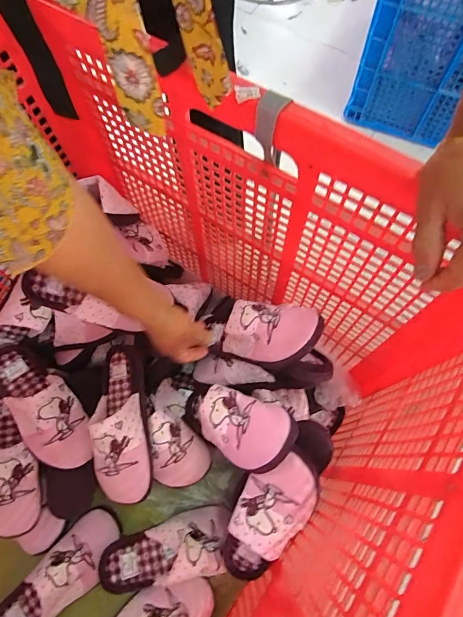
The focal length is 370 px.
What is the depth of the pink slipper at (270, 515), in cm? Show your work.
Edges: (299, 456), (239, 578)
True size across the view ≈ 19.8 cm
Apparent size = √((299 − 239)² + (578 − 456)²) = 136 px
Depth = focal length × true size / apparent size = 370 × 19.8 / 136 = 53.9 cm
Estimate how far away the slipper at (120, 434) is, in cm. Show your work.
Edges: (112, 347), (126, 504)
True size across the view ≈ 25.2 cm
Apparent size = √((126 − 112)² + (504 − 347)²) = 158 px
Depth = focal length × true size / apparent size = 370 × 25.2 / 158 = 59.0 cm
